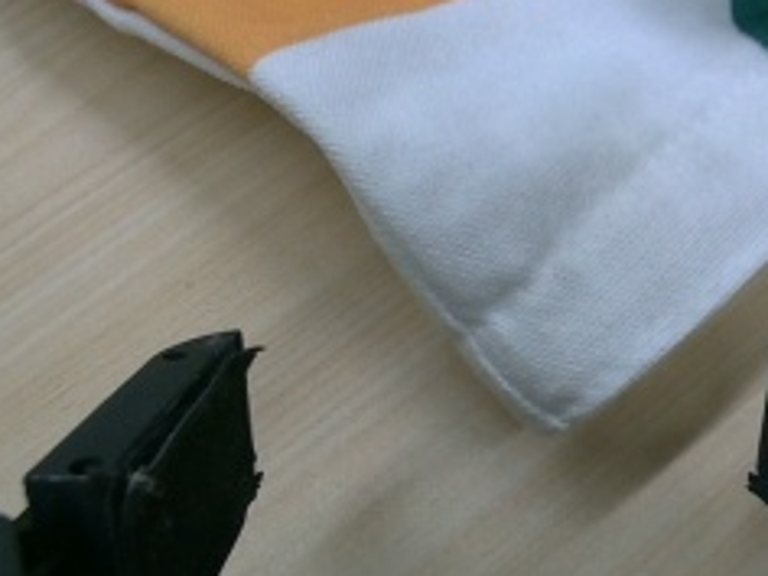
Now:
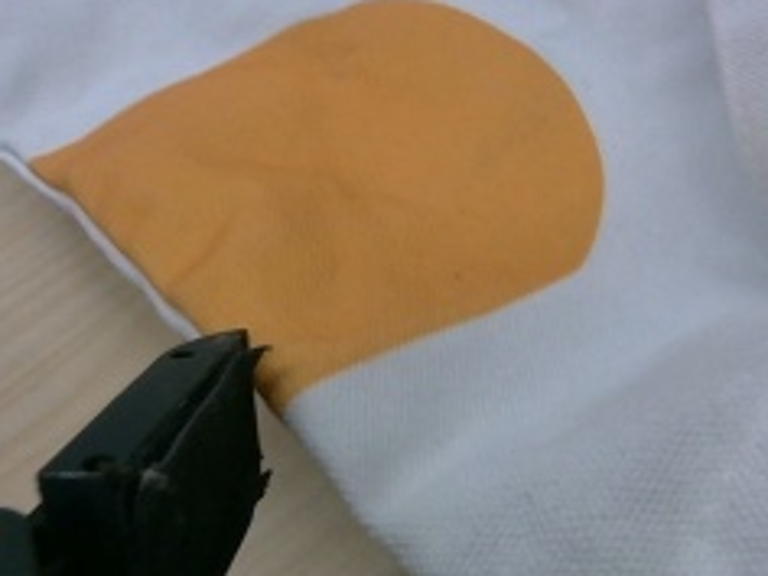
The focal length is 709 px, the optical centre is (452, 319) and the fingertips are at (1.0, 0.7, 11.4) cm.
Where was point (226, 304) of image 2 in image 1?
out of view
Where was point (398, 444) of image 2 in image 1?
[353, 94]
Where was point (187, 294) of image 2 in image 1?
out of view
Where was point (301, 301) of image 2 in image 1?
out of view
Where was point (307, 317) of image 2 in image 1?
[258, 5]
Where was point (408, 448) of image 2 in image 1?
[362, 98]
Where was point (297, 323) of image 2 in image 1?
[250, 8]
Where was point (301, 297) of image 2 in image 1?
out of view
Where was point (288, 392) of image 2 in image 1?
[253, 55]
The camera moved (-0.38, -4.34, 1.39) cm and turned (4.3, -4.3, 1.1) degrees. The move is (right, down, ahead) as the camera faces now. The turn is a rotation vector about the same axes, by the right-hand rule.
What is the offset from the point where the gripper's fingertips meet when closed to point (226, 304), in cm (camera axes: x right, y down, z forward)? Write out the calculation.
Same point in image 1: out of view, so can't triangulate
Depth ≈ 12.1 cm
Right of the camera = (x - centre x) · depth / focal length = (226 - 452) · 12.1 / 709 = -3.9 cm
Down from the camera = (y - centre y) · depth / focal length = (304 - 319) · 12.1 / 709 = -0.3 cm
Offset = (right, down, depth) - fingertips = (-3.9, -0.3, 12.1) - (1.0, 0.7, 11.4) = (-4.9, -1.0, 0.7) cm
Would closing now pinch that exact spot? maybe
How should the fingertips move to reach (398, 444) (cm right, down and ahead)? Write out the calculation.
Same point in image 1: (353, 94)
Lens distortion: small
Without the rotation = (353, 94) rotated by (-4.3, 4.3, -1.1) degrees = (405, 154)
Parallax in y = 154 - 444 = -290 px
Pixels from centre = 154 - 319 = -165 px
Depth = (focal length · move down - pixels from centre · move ahead) / parallax = (709 · (-4.34) - (-165) · 1.39) / (-290) = (-3077.06 - (-229.35)) / (-290) = -2847.71 / (-290) = 9.8 cm
Right of the camera = (x - centre x) · depth / focal length = (398 - 452) · 9.8 / 709 = -0.7 cm
Down from the camera = (y - centre y) · depth / focal length = (444 - 319) · 9.8 / 709 = 1.7 cm
Offset = (right, down, depth) - fingertips = (-0.7, 1.7, 9.8) - (1.0, 0.7, 11.4) = (-1.7, 1.0, -1.6) cm
Would closing now pinch that exact spot? yes
